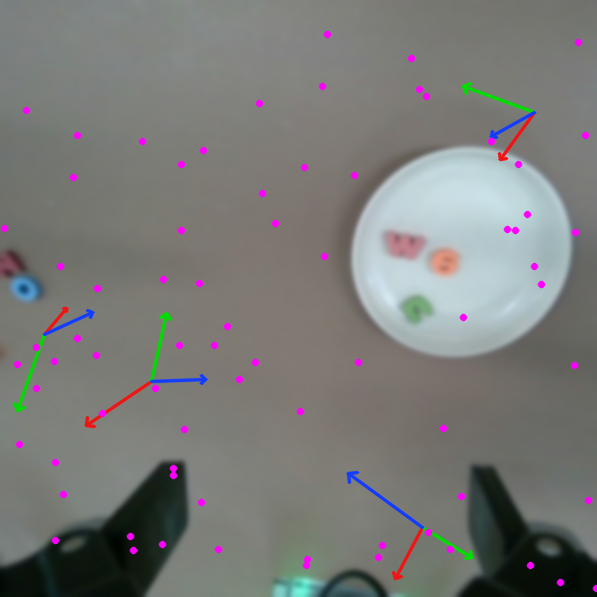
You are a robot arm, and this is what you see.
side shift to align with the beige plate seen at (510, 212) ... right by 5.8 in
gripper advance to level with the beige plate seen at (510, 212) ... 11.3 in
